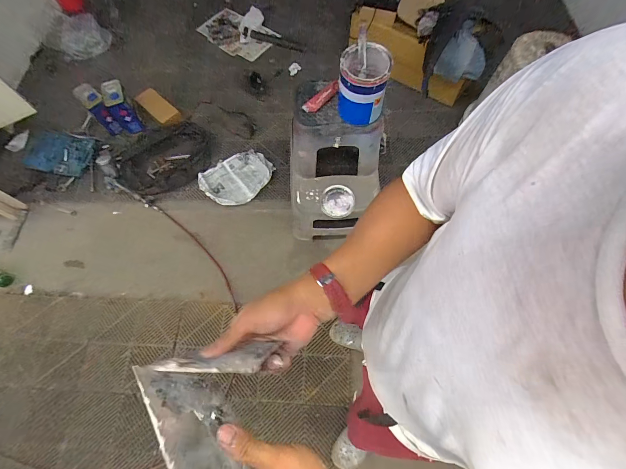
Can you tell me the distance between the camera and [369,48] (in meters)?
0.99

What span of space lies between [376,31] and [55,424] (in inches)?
94.04

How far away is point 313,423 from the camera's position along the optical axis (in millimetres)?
1309

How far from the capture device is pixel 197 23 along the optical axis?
235.8 centimetres

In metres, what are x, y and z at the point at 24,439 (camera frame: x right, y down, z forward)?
(-1.181, 0.840, 1.278)

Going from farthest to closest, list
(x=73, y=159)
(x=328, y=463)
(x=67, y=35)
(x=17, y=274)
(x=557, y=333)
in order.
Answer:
(x=67, y=35)
(x=73, y=159)
(x=17, y=274)
(x=328, y=463)
(x=557, y=333)

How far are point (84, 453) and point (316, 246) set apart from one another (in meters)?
1.32

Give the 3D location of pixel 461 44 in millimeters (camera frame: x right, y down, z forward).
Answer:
(771, -992, 1626)

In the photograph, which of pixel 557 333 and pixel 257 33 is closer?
pixel 557 333

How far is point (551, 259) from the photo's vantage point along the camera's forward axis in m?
0.21

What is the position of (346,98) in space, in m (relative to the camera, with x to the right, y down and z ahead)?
(0.114, -0.460, 1.056)

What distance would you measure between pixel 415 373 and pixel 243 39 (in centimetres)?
235.4

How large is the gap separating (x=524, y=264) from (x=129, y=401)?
164.8cm

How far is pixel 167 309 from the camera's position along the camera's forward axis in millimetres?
1521

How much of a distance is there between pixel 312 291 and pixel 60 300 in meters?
1.67

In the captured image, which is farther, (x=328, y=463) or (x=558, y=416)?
(x=328, y=463)

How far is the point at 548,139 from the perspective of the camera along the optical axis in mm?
226

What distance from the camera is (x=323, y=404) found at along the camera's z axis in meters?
1.34

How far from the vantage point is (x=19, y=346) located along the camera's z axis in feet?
4.68

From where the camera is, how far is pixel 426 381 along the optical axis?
35.0cm

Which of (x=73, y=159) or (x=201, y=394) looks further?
(x=73, y=159)

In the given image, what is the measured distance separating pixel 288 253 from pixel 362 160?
638 millimetres

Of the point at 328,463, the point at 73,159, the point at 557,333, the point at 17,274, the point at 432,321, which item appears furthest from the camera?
the point at 73,159
